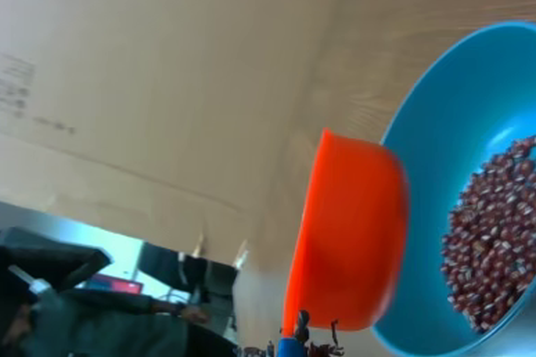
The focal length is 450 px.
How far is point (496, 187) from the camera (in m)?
0.264
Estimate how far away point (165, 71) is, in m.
0.905
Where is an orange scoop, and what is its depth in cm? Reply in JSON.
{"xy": [351, 238], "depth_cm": 12.1}
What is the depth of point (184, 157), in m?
0.990
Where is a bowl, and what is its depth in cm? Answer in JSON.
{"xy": [507, 87], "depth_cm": 25.3}
